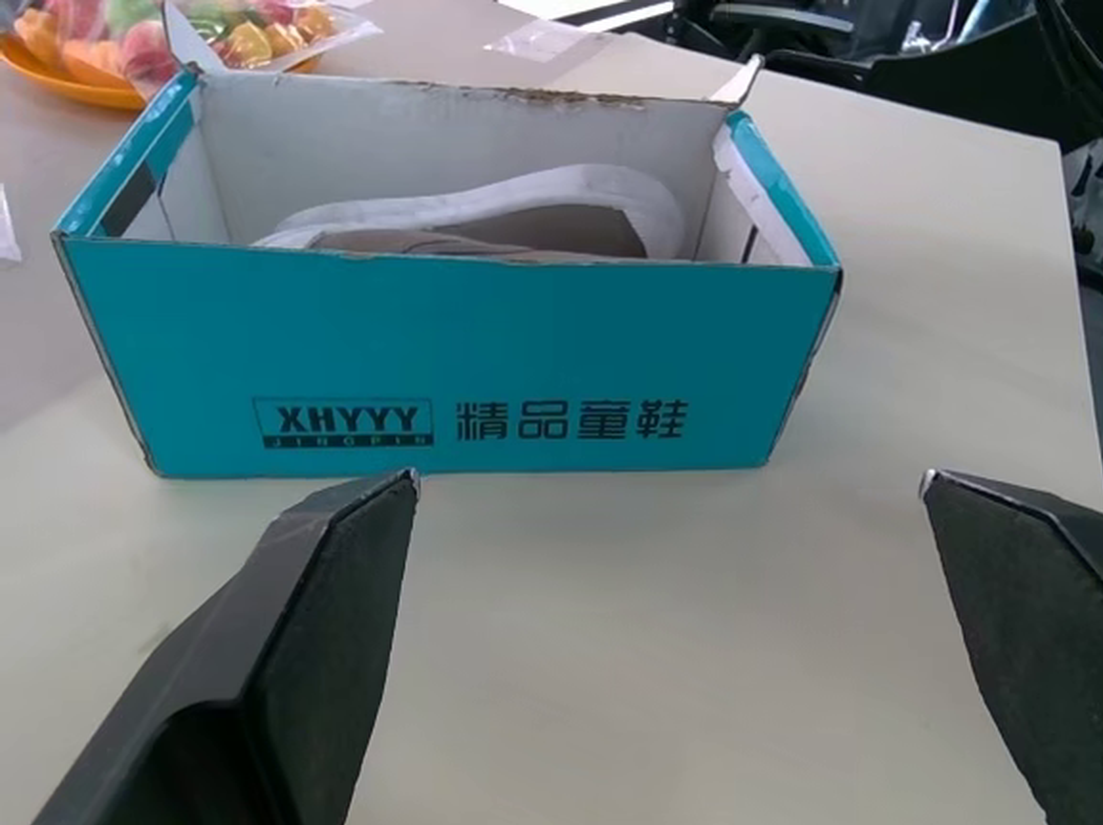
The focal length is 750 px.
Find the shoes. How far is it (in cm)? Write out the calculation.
Position in the image: (478, 218)
Endpoints: (302, 211), (683, 211)
Span in pixels = 683 − 302 = 381 px
Actual span ≈ 14.7 cm
Depth = focal length × actual span ÷ span in pixels = 750 × 14.7 ÷ 381 = 28.9 cm
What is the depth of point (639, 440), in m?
0.274
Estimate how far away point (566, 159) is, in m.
0.326
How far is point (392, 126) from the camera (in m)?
0.308
